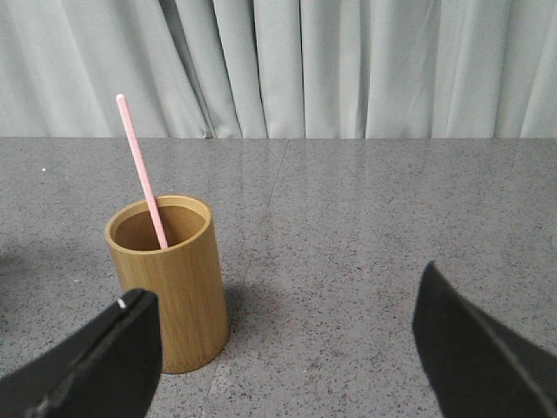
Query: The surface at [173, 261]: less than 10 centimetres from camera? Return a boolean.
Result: False
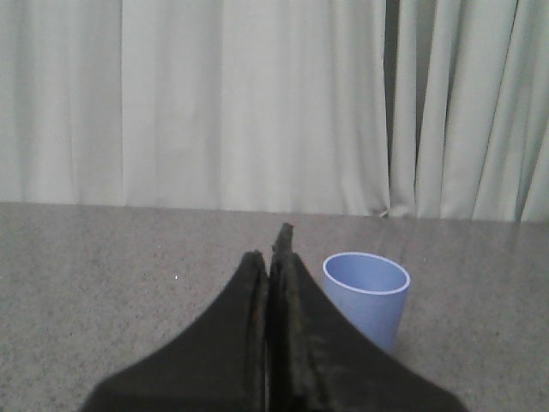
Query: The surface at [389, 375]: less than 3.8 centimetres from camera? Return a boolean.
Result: False
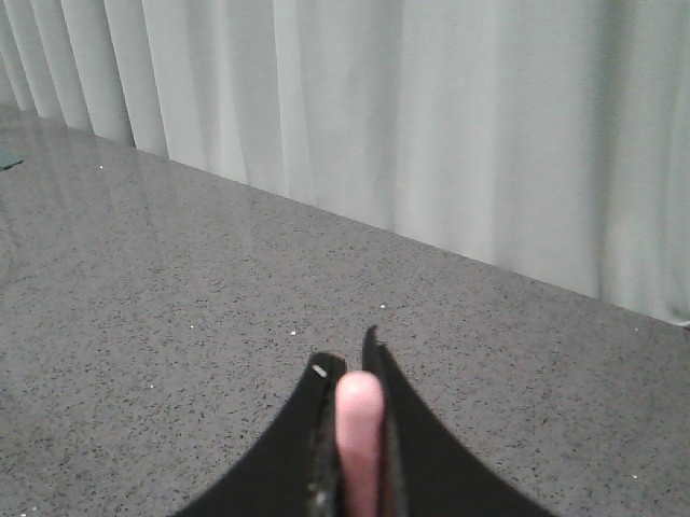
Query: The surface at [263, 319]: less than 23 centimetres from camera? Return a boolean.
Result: False
